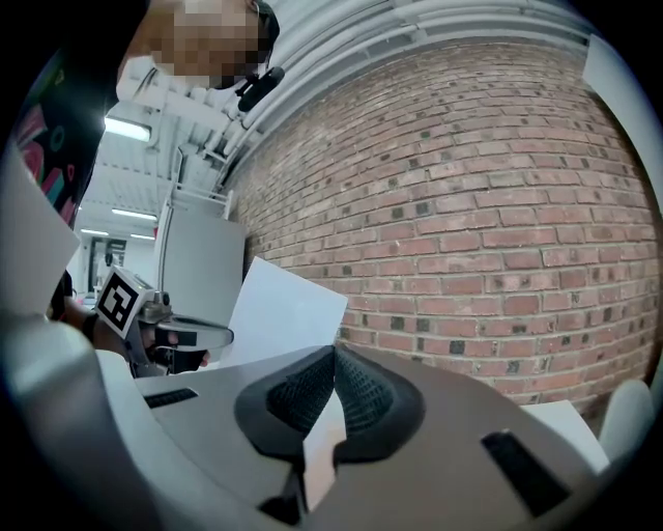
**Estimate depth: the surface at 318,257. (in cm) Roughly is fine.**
68 centimeters

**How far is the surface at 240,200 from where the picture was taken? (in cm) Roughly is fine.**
142 centimeters

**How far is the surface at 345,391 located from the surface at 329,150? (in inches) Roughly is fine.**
37 inches

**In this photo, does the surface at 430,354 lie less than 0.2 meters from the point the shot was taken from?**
No

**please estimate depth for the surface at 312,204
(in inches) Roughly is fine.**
29 inches

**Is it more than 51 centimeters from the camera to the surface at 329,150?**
Yes

